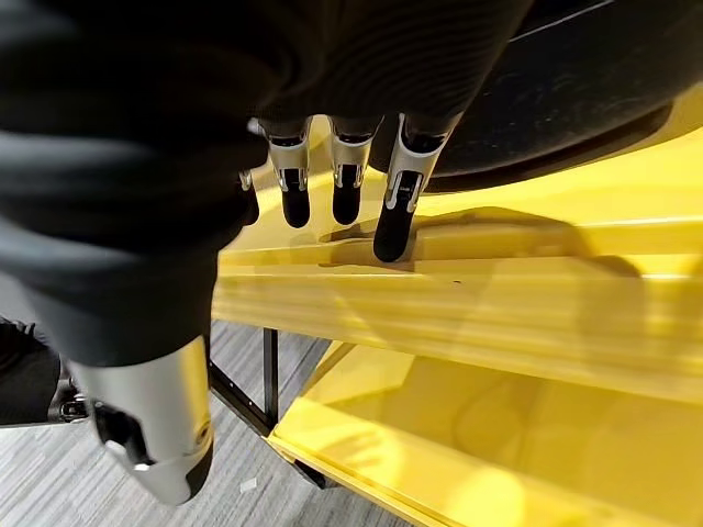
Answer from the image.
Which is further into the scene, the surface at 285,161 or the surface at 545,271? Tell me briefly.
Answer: The surface at 285,161.
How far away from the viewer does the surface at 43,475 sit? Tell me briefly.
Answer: About 0.918 m.
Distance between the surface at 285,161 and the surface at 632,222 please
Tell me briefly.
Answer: roughly 0.126 m
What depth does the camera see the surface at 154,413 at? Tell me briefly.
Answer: It's 0.072 m away.
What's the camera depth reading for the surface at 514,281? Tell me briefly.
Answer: The depth is 0.099 m.
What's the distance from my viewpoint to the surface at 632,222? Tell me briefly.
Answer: 0.110 m or so.
